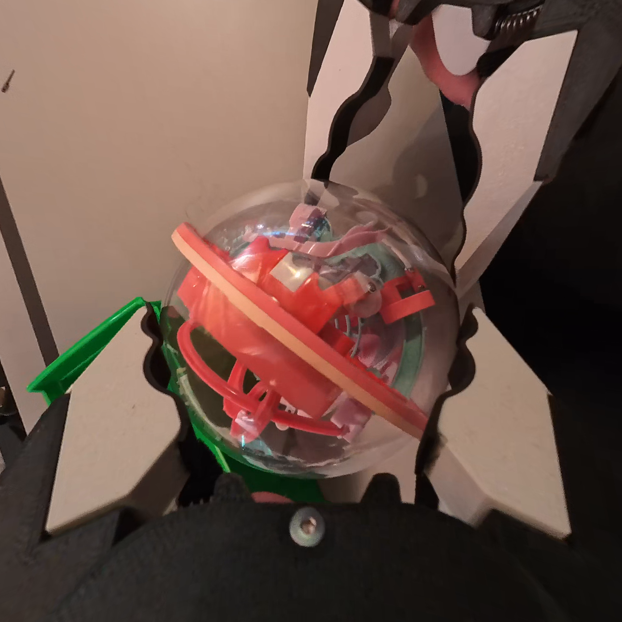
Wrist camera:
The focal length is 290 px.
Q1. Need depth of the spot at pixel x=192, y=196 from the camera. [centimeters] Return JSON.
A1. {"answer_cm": 31.0}

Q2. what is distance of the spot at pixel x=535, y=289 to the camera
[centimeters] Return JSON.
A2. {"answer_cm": 30.0}

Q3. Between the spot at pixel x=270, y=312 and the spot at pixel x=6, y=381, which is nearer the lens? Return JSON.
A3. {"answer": "spot at pixel x=270, y=312"}

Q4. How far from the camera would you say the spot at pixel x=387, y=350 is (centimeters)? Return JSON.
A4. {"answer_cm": 11.2}

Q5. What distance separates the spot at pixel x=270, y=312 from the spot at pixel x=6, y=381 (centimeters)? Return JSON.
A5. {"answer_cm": 270.1}

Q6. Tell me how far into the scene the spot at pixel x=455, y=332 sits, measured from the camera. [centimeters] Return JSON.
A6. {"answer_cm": 12.4}

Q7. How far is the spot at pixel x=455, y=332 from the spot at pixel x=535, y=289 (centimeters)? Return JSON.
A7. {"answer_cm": 24.5}

